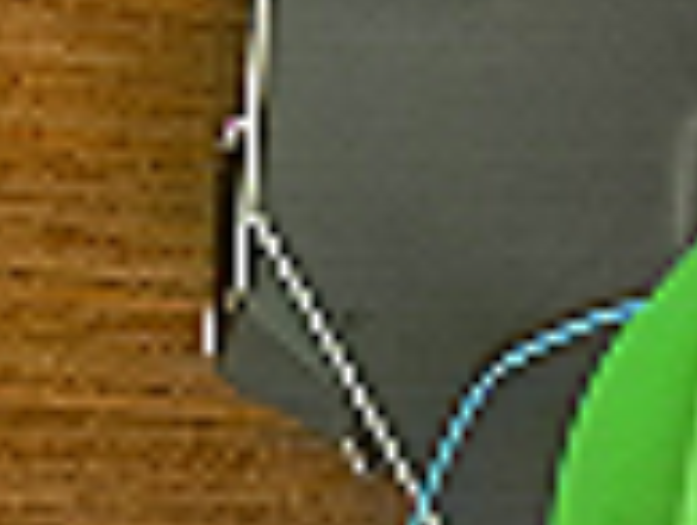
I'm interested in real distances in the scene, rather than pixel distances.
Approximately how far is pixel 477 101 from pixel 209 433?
1.273ft

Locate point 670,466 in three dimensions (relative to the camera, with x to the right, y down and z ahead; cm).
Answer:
(4.4, 2.8, 13.0)

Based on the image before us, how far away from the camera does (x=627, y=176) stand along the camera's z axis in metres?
0.423

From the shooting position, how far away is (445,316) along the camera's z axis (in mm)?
409

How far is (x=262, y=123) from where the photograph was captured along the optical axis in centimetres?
41.6

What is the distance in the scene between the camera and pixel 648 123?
42.7cm

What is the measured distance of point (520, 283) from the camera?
41.3cm

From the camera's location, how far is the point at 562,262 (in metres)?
0.416

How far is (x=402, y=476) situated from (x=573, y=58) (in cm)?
19.8

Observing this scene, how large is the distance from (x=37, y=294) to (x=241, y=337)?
29.5 centimetres

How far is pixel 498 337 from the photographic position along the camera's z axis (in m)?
0.410

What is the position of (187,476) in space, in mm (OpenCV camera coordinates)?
(-113, 153, 721)

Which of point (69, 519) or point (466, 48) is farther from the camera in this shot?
point (69, 519)

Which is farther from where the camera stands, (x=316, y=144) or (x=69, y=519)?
(x=69, y=519)

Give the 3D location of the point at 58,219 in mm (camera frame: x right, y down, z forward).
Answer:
(-193, -30, 675)

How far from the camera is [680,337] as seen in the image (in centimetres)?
14.0

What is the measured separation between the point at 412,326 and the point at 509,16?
14.7 cm

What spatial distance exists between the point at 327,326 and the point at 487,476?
9.1cm

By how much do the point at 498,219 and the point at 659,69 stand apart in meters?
0.105

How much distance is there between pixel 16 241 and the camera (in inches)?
26.45
